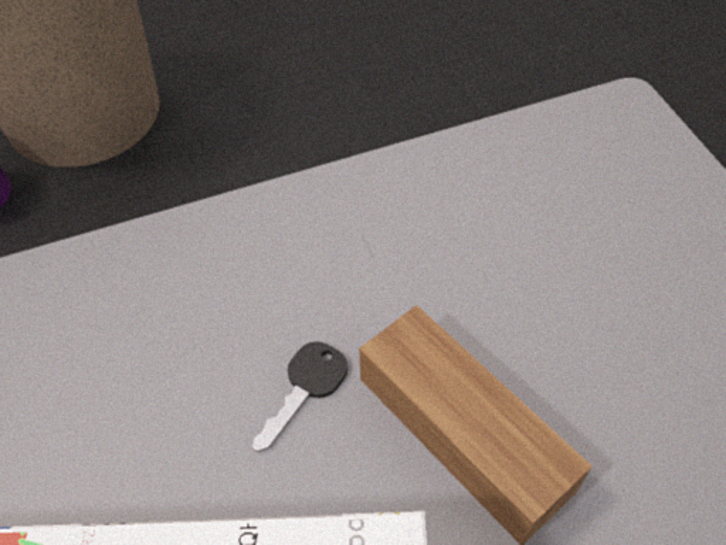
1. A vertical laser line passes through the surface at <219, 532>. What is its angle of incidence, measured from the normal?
about 0°
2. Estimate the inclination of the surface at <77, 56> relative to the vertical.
about 2°
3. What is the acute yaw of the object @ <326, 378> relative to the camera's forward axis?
about 35°
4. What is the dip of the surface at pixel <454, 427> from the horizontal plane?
about 0°
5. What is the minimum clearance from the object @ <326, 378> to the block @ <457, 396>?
about 0.5cm
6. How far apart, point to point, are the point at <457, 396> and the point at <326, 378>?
about 4.9cm
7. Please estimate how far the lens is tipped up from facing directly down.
about 36°
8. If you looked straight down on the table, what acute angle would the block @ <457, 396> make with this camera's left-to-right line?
about 49°
